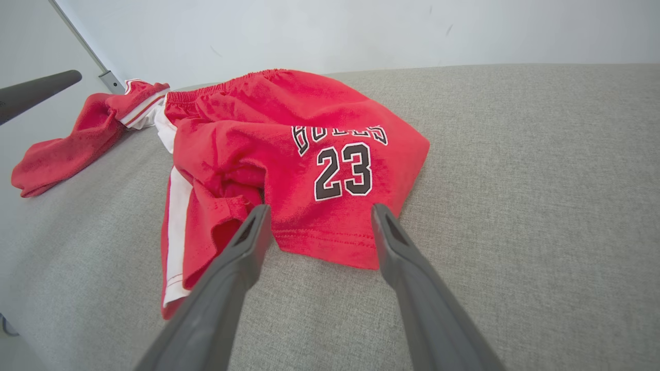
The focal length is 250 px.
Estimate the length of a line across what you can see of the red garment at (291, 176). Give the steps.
True size ≈ 21.8 cm
Edges: (166, 205), (428, 145)
Apparent size = √((428 − 166)² + (205 − 145)²) = 269 px
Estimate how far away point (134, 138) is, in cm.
37.9
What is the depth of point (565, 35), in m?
0.378
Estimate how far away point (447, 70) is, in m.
0.323
